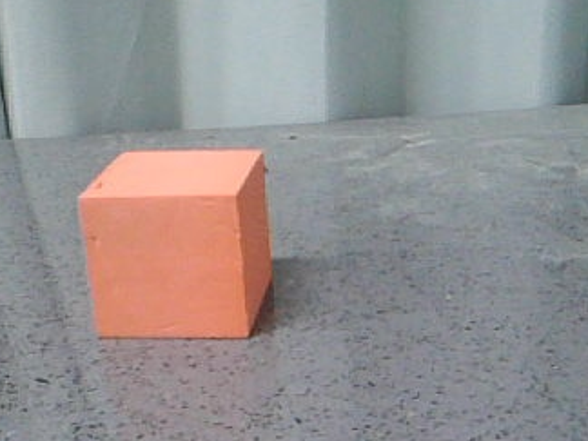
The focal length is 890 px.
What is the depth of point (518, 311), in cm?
36.2
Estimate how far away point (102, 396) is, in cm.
31.6
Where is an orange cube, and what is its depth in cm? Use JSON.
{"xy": [176, 229], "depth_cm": 33.2}
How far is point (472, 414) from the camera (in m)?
0.29
